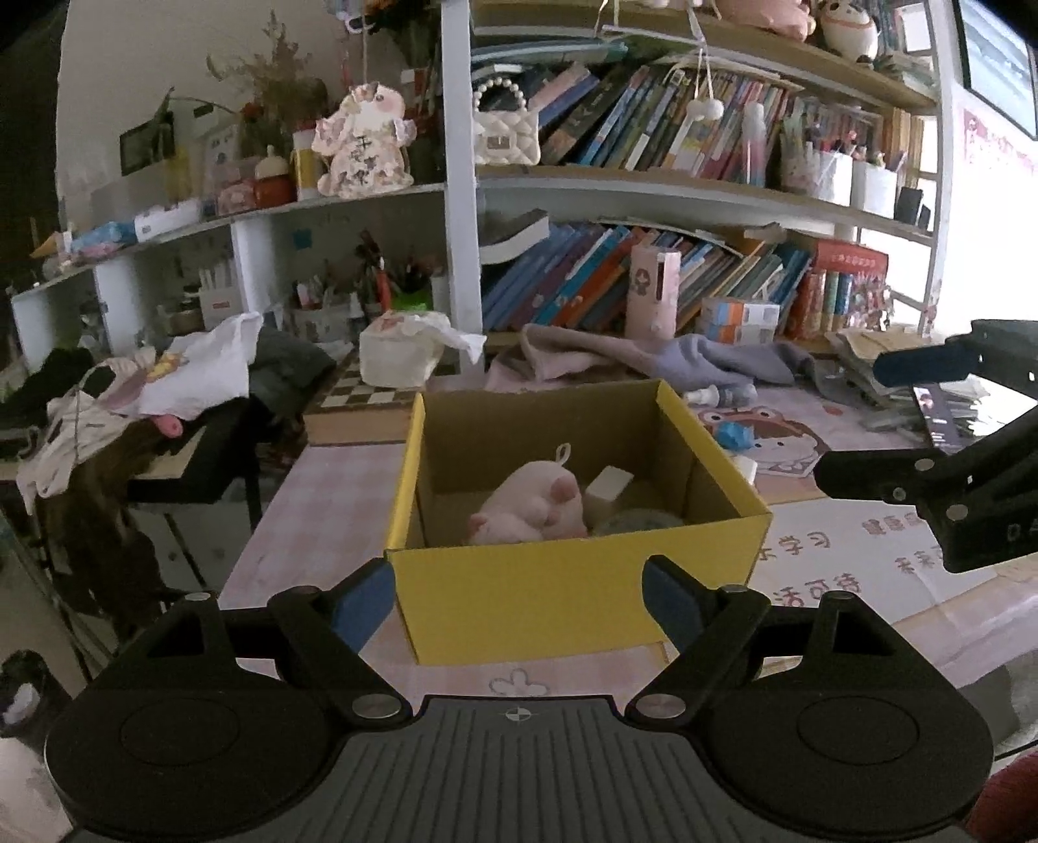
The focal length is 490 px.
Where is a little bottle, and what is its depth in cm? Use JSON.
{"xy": [716, 392], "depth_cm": 65.1}
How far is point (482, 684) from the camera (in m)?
0.306
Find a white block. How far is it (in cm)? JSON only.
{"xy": [609, 488], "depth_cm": 43.1}
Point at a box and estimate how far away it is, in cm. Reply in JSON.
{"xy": [569, 597], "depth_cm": 28.8}
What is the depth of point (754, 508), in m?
0.291
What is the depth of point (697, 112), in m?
0.569
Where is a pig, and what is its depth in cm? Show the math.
Pixel: (529, 501)
Opposite edges: (481, 506), (581, 497)
Size in pixels = √((581 - 481)² + (506 - 497)²) = 100 px
True size ≈ 8.2 cm
Depth = focal length · true size / size in pixels = 490 · 8.2 / 100 = 40.2 cm
